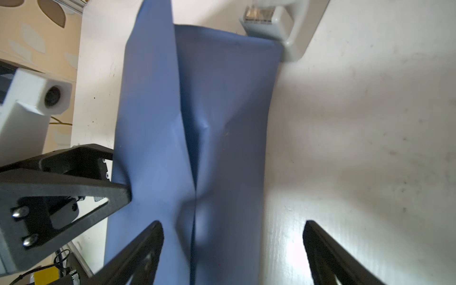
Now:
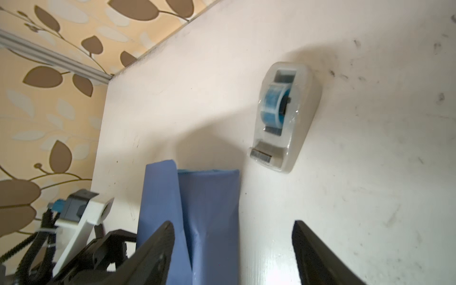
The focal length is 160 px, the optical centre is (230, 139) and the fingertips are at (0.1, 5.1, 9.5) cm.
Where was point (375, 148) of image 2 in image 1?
out of view
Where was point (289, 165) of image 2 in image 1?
[303, 37]
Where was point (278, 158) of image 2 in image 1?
[286, 11]
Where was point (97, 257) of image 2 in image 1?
[51, 167]
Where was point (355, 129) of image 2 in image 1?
out of view
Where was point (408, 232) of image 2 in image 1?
out of view
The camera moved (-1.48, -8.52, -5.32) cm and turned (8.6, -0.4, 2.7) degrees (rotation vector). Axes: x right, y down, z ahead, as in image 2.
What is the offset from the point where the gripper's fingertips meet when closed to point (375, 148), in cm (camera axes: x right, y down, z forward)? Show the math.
Same point in image 1: out of view, so can't triangulate
Depth ≈ 15.9 cm
Right of the camera = (x − centre x) × depth ÷ focal length = (375 − 230) × 15.9 ÷ 160 = 14.4 cm
Down from the camera = (y − centre y) × depth ÷ focal length = (148 − 139) × 15.9 ÷ 160 = 0.9 cm
Offset = (right, down, depth) − fingertips = (14.4, 0.9, 15.9) − (0.1, 5.1, 9.5) = (14.3, -4.2, 6.4) cm
Between the fingers? no
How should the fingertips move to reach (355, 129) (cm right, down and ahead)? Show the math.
Same point in image 1: out of view, so can't triangulate
Depth ≈ 17.1 cm
Right of the camera = (x − centre x) × depth ÷ focal length = (355 − 230) × 17.1 ÷ 160 = 13.4 cm
Down from the camera = (y − centre y) × depth ÷ focal length = (129 − 139) × 17.1 ÷ 160 = -1.1 cm
Offset = (right, down, depth) − fingertips = (13.4, -1.1, 17.1) − (0.1, 5.1, 9.5) = (13.3, -6.2, 7.6) cm
Between the fingers? no
